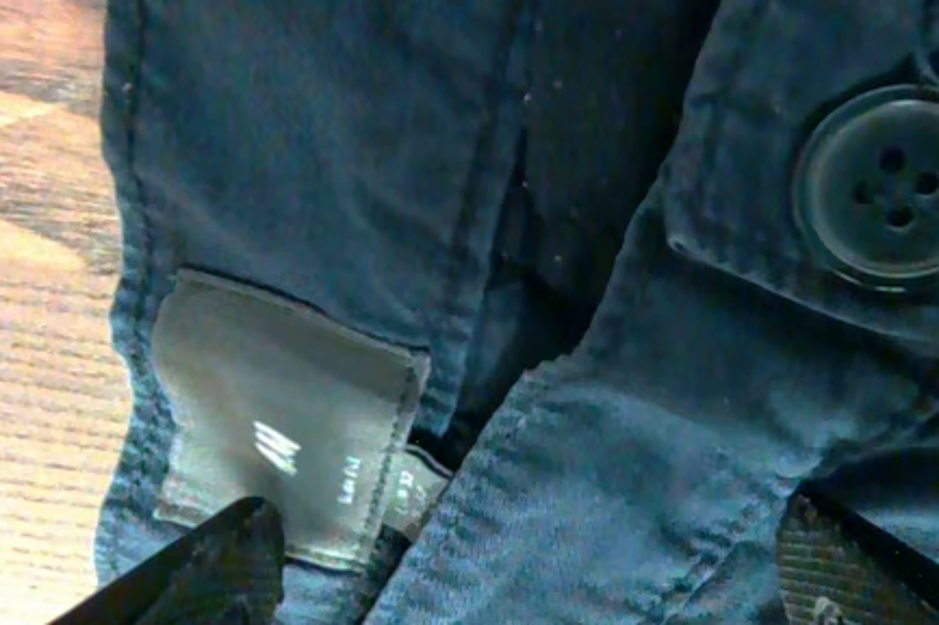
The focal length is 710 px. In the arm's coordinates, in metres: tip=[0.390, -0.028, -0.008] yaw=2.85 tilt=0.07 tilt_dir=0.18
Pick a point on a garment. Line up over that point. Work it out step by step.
Garment: at (467, 100)
Spot straight below the gripper: (524, 532)
Gap right in the image: about -0.007 m
Gap up in the image: about 0.057 m
Image right, in the arm's axes = (cos(yaw), sin(yaw)) = (cos(2.85), sin(2.85)) = (-0.958, 0.287)
Image up, in the arm's axes = (-sin(yaw), cos(yaw)) = (-0.287, -0.958)
Move = gap right * image right + gap up * image up = -0.007 * (-0.958, 0.287) + 0.057 * (-0.287, -0.958) = (-0.010, -0.057) m
Target = tip + move = (0.390, -0.028) + (-0.010, -0.057) = (0.380, -0.085) m
Length of the move = sqrt((-0.010)^2 + (-0.057)^2) = 0.058 m
Lined up already (within 0.02 m)? 0.058 >= 0.02, so no
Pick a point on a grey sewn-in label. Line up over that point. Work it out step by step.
Grey sewn-in label: at (293, 391)
Spot straight below the gripper: (524, 532)
Gap right in the image: about -0.029 m
Gap up in the image: about 0.023 m
Image right, in the arm's axes = (cos(yaw), sin(yaw)) = (cos(2.85), sin(2.85)) = (-0.958, 0.287)
Image up, in the arm's axes = (-sin(yaw), cos(yaw)) = (-0.287, -0.958)
Move = gap right * image right + gap up * image up = -0.029 * (-0.958, 0.287) + 0.023 * (-0.287, -0.958) = (0.021, -0.030) m
Target = tip + move = (0.390, -0.028) + (0.021, -0.030) = (0.411, -0.058) m
Length of the move = sqrt(0.021^2 + (-0.030)^2) = 0.037 m
Lined up already (within 0.02 m)? 0.037 >= 0.02, so no
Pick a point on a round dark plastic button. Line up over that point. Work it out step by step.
Round dark plastic button: at (905, 185)
Spot straight below the gripper: (524, 532)
Gap right in the image: about 0.037 m
Gap up in the image: about 0.051 m
Image right, in the arm's axes = (cos(yaw), sin(yaw)) = (cos(2.85), sin(2.85)) = (-0.958, 0.287)
Image up, in the arm's axes = (-sin(yaw), cos(yaw)) = (-0.287, -0.958)
Move = gap right * image right + gap up * image up = 0.037 * (-0.958, 0.287) + 0.051 * (-0.287, -0.958) = (-0.050, -0.038) m
Target = tip + move = (0.390, -0.028) + (-0.050, -0.038) = (0.340, -0.066) m
Length of the move = sqrt((-0.050)^2 + (-0.038)^2) = 0.063 m
Lined up already (within 0.02 m)? 0.063 >= 0.02, so no
